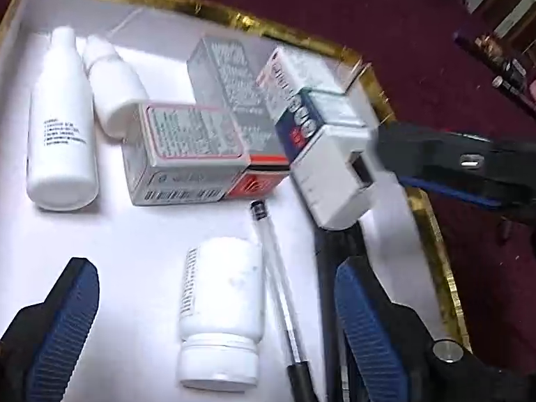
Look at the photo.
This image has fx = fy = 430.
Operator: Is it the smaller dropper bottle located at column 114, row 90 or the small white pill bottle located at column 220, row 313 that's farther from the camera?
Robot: the smaller dropper bottle
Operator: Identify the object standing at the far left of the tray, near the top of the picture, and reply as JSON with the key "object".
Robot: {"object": "white plastic bottle"}
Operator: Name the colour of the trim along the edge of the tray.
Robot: Gold
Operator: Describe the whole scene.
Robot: A white tray with a shiny trim holds several white bottles, some small printed boxes and a pen. Dark gripper fingers with blue ridged pads reach in from the bottom corners, and another dark gripper arm appears at the right. The surface beyond the tray is dark reddish purple.
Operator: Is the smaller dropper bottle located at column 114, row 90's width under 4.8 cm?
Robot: yes
